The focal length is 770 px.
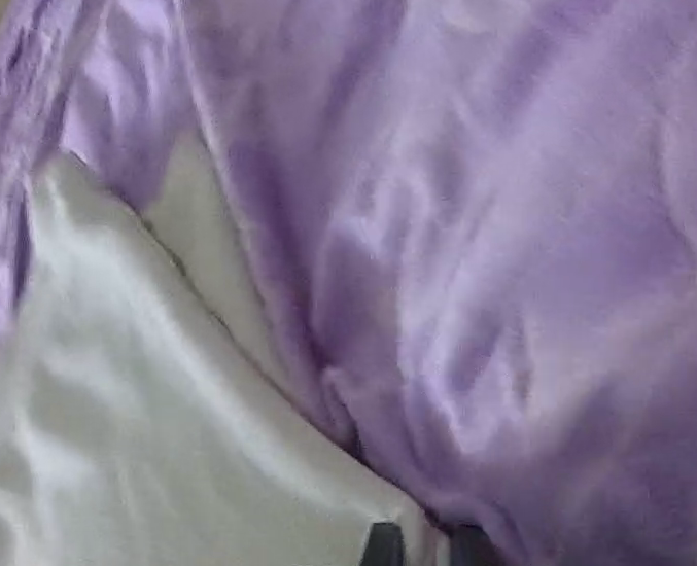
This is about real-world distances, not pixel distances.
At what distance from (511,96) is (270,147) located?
114 mm

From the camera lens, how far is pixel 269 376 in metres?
0.20

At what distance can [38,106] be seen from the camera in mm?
572

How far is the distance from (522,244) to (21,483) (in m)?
0.27

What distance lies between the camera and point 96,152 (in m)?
0.39

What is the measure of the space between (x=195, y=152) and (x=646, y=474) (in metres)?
0.21

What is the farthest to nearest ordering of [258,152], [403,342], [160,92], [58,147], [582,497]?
[58,147] > [160,92] > [258,152] > [403,342] > [582,497]

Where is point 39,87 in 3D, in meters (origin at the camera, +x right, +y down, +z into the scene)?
(-0.264, -0.169, 0.606)

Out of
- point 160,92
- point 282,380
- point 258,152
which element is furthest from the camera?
point 160,92

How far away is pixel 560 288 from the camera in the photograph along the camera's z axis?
12.8 centimetres

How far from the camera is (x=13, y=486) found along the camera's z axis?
0.32 m

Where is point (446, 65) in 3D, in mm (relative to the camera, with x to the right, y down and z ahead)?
(23, -54, 183)

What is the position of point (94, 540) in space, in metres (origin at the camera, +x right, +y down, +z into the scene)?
(-0.088, 0.084, 0.240)

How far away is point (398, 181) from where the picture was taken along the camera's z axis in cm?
19.0

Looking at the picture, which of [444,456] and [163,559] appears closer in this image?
[444,456]

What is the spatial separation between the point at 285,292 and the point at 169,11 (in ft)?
0.73

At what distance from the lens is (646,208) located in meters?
0.11

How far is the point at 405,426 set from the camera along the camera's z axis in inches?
6.34

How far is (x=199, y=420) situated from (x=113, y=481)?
0.195 feet

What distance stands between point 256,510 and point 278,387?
0.03 metres

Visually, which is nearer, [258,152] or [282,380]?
[282,380]

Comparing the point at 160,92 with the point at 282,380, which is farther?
the point at 160,92

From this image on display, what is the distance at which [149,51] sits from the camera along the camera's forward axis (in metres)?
0.38
